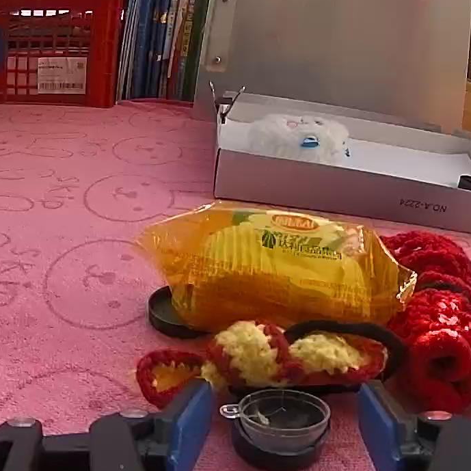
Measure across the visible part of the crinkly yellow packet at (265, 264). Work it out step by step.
True size ≈ 9.2 cm
Endpoints: (158, 269), (393, 259)
Size in the image = √((393 − 158)² + (269 − 259)²) = 235 px
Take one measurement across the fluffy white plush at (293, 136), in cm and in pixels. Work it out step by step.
True size ≈ 8.9 cm
Endpoints: (248, 131), (349, 143)
Size in the image = √((349 − 248)² + (143 − 131)²) = 102 px
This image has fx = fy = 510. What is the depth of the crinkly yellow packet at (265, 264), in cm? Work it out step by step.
Depth = focal length × true size / size in the image = 510 × 9.2 / 235 = 20.0 cm
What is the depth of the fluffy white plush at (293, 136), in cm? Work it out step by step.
Depth = focal length × true size / size in the image = 510 × 8.9 / 102 = 44.5 cm
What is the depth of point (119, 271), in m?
0.253
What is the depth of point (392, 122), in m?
0.557
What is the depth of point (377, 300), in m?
0.198
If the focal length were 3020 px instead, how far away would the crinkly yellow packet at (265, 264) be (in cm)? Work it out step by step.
Depth = focal length × true size / size in the image = 3020 × 9.2 / 235 = 118.2 cm
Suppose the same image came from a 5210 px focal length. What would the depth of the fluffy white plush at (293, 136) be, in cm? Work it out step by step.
Depth = focal length × true size / size in the image = 5210 × 8.9 / 102 = 454.6 cm
